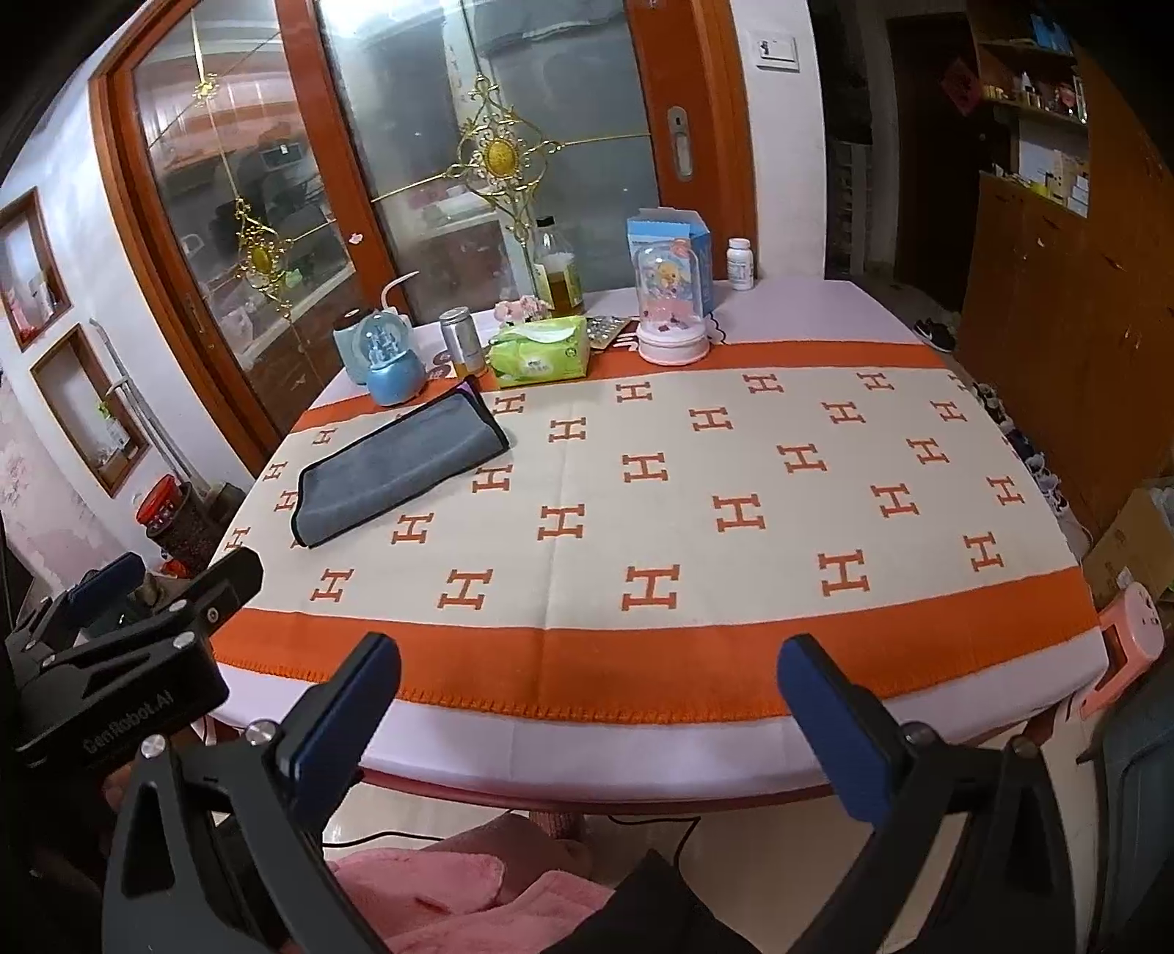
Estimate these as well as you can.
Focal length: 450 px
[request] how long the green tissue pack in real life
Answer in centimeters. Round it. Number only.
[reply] 15
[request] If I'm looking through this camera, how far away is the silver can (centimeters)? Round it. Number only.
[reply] 63
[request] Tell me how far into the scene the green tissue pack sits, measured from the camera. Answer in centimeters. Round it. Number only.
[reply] 59
